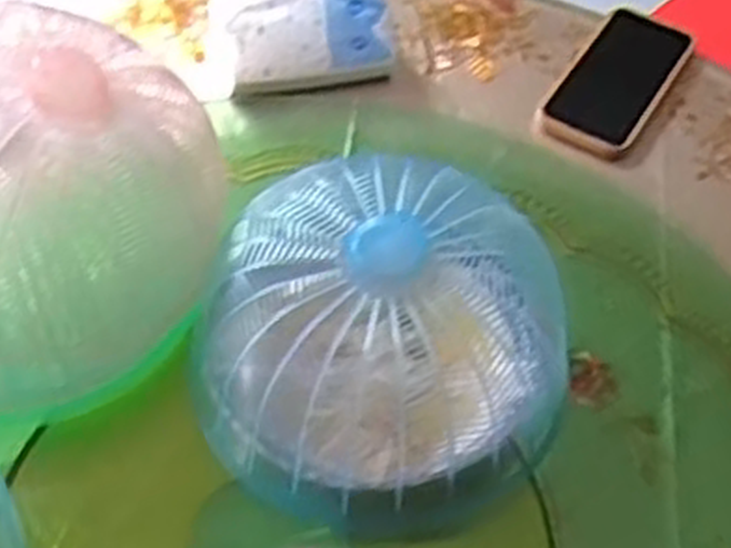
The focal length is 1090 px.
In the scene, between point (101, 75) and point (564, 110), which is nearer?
point (101, 75)

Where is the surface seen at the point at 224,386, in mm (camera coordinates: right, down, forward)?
(-84, 67, 646)

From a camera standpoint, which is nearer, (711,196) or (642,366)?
(642,366)

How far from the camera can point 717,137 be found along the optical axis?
2.899 ft

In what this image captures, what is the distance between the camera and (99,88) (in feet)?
2.081

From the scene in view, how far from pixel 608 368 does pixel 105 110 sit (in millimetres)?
377

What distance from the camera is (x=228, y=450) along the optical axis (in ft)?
2.172

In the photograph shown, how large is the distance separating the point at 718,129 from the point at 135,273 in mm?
501

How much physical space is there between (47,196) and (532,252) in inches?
11.51

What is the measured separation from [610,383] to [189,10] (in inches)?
19.33

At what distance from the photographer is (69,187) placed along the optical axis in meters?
0.615

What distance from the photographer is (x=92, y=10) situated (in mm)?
982

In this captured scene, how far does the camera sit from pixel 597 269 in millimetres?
811

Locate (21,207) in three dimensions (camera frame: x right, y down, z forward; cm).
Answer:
(-19.3, -3.7, 60.5)

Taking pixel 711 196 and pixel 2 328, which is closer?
pixel 2 328

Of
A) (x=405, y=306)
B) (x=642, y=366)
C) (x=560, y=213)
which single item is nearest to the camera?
(x=405, y=306)

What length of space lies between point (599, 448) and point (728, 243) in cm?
20.9

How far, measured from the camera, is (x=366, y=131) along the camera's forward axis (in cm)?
88.4

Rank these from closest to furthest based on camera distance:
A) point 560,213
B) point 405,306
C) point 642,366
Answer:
point 405,306
point 642,366
point 560,213

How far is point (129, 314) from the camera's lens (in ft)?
2.141

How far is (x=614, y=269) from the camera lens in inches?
31.94

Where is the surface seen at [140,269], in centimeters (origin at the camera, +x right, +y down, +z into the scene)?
(-13.5, -0.3, 64.8)

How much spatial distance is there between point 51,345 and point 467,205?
10.52 inches
